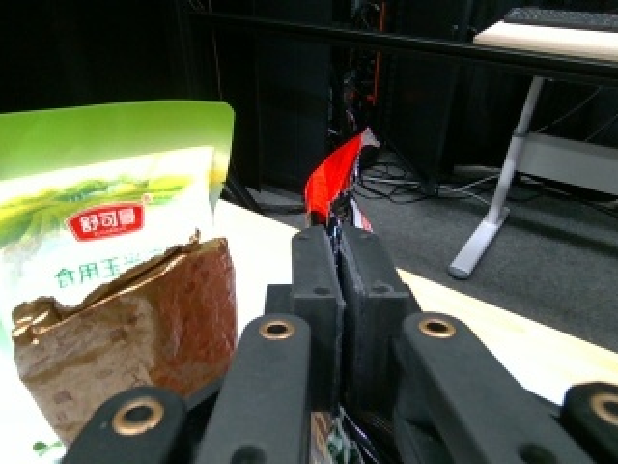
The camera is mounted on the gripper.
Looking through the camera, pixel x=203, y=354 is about 0.183 m away.
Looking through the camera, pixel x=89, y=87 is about 1.162 m away.
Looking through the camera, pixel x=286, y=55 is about 1.469 m away.
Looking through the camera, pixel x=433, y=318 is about 0.073 m away.
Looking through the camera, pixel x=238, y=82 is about 1.475 m away.
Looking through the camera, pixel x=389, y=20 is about 1.809 m away.
